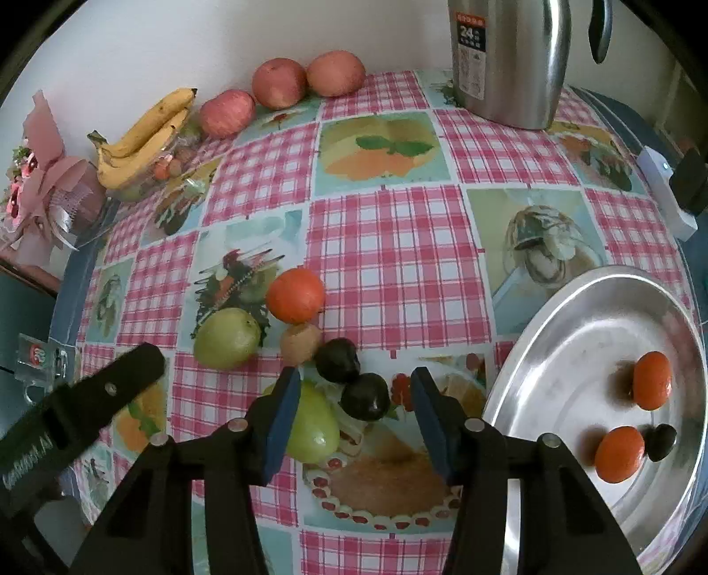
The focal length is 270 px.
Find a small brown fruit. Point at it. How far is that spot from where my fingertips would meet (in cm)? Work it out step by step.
Where the fingertips would meet: at (355, 378), depth: about 12.9 cm
Small brown fruit: at (301, 343), depth: about 15.3 cm
Forward = object depth - fingertip depth = 15.3 - 12.9 = 2.4 cm
Right of the fingertips: about -3.1 cm
Down from the fingertips: about -1.4 cm
Distance = sqrt(forward^2 + right^2 + down^2) = sqrt(2.4^2 + (-3.1)^2 + (-1.4)^2) = 4.2 cm
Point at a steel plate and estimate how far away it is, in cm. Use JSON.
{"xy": [552, 354], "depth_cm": 13.1}
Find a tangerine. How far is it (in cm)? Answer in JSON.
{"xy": [295, 295], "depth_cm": 15.5}
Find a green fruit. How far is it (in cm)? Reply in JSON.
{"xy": [227, 338], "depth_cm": 15.3}
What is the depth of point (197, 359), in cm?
16.2
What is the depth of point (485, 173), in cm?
18.5
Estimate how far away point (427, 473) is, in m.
0.131
